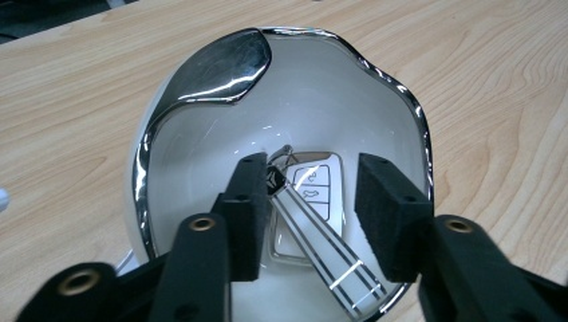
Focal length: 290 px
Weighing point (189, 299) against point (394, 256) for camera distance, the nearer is point (189, 299).
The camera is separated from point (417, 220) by 7.5 centimetres.
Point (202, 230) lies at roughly 6.7 centimetres from the camera.
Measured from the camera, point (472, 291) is 5.1 centimetres away.
